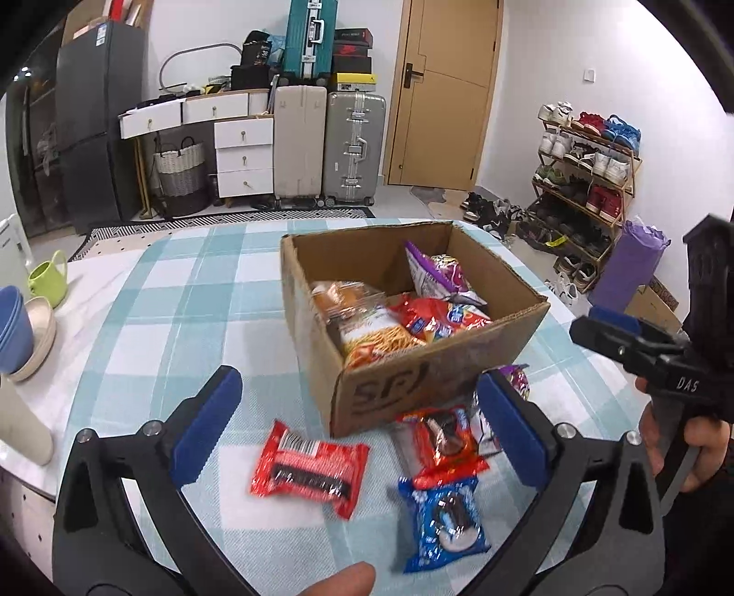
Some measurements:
[request] Quick one: depth of the smooth checked tablecloth at pixel (x=184, y=298) in metres? Answer in a sentence.
[reply] The smooth checked tablecloth at pixel (x=184, y=298) sits 0.37 meters from the camera.
[request] Who's farther from the camera here, the point at (x=571, y=261) or the cardboard box at pixel (x=431, y=372)? Answer in a sentence.
[reply] In this photo, of the point at (x=571, y=261) and the cardboard box at pixel (x=431, y=372), the more distant one is the point at (x=571, y=261).
[request] Tell me which of the point at (x=251, y=202) and the point at (x=361, y=522) is more distant from the lens. Answer in a sentence.
[reply] Of the point at (x=251, y=202) and the point at (x=361, y=522), the one farther from the camera is the point at (x=251, y=202).
[request] What's the camera depth reading for the point at (x=465, y=210) in metres? Answer in a sentence.
[reply] Along the camera's viewing axis, the point at (x=465, y=210) is 2.35 meters out.
[request] How far apart, point to point, are the cardboard box at pixel (x=431, y=372) and the smooth checked tablecloth at pixel (x=184, y=298) in metres? Answer in a sentence.
[reply] The cardboard box at pixel (x=431, y=372) and the smooth checked tablecloth at pixel (x=184, y=298) are 0.36 meters apart.
